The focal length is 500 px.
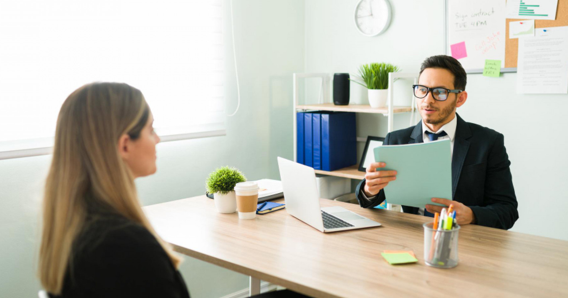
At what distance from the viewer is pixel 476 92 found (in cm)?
273

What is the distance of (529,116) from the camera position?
257 cm

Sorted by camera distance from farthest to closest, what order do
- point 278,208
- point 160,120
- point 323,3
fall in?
point 323,3, point 160,120, point 278,208

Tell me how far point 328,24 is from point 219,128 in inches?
41.1

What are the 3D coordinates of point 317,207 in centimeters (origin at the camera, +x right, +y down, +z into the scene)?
(11, 20, 168)

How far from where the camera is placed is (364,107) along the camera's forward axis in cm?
286

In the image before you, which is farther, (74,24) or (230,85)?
(230,85)

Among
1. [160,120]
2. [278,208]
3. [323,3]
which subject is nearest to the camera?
[278,208]

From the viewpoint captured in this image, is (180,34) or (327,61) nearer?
(180,34)

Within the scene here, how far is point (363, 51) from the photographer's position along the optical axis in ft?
10.4

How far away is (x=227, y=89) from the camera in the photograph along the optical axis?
302cm

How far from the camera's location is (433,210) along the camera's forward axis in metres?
1.78

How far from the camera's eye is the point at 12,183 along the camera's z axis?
2.17m

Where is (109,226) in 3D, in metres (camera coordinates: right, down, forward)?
(-0.35, 0.15, 0.99)

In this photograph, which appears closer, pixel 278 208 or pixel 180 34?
pixel 278 208

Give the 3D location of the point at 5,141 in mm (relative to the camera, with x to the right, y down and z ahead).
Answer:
(-1179, -32, 2095)

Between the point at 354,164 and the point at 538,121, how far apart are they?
1.08m

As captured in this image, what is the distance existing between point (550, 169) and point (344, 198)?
1.19 m

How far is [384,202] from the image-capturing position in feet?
9.35

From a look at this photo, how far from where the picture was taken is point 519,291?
1210mm

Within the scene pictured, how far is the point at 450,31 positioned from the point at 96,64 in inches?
73.1

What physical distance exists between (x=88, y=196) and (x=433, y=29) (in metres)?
2.32

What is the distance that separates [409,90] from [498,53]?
0.52 metres
